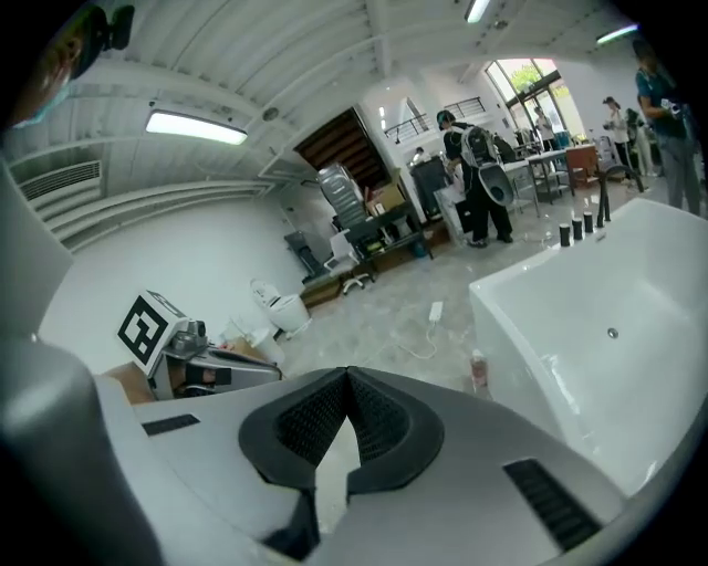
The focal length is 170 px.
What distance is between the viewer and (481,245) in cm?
178.9

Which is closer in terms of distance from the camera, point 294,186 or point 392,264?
point 392,264

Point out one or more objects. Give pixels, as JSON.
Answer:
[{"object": "bathtub", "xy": [597, 321]}]

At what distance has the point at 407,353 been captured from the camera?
1189 mm

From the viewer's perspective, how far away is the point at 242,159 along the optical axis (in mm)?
2249

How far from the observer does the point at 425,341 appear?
3.932 feet

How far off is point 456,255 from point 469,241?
303mm

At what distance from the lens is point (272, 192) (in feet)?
12.650

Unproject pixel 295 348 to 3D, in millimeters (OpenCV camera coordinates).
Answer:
(-731, 877, 2087)

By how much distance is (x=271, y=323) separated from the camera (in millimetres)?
2668

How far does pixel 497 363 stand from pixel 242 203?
13.514 feet

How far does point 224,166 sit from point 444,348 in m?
3.844

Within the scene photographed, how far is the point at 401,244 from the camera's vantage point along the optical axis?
2421 millimetres

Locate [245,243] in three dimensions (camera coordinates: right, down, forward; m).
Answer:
(-1.917, -0.711, 2.706)

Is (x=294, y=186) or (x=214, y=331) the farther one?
(x=294, y=186)

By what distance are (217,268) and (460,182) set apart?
3.648 metres

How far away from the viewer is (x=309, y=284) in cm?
362.7

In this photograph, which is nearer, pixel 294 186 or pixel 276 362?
pixel 276 362
